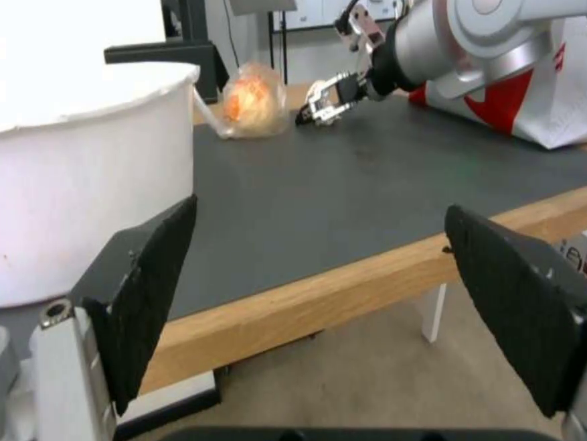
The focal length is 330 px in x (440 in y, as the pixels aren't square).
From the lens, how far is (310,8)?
285.3 centimetres

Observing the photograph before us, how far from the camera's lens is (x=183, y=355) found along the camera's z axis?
0.636 ft

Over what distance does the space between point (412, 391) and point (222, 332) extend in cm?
105.3

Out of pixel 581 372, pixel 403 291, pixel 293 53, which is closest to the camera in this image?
pixel 581 372

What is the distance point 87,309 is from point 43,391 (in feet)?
0.059

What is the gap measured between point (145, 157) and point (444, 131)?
0.396 m

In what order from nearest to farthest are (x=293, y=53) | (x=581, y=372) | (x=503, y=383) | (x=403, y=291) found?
(x=581, y=372) < (x=403, y=291) < (x=503, y=383) < (x=293, y=53)

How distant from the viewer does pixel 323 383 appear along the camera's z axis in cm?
113.1

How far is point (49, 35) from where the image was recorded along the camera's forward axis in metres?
0.657

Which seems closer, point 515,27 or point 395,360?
point 515,27

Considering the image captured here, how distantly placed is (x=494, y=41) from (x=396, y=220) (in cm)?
15.5

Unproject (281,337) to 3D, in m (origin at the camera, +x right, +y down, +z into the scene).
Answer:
(-0.008, 0.057, 0.215)

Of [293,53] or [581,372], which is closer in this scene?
[581,372]

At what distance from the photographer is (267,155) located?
1.347ft

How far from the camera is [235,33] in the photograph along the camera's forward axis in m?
2.854

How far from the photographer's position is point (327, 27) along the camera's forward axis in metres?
2.950

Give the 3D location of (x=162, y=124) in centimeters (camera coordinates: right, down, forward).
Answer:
(-8.8, -4.9, 21.9)

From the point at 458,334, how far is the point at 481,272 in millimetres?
1324

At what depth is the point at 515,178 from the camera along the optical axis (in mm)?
325

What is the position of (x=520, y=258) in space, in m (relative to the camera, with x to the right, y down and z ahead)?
(0.062, 0.008, 0.088)

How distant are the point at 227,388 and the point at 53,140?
1.080m

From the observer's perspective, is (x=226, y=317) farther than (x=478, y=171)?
No

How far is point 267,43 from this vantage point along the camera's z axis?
2962 millimetres
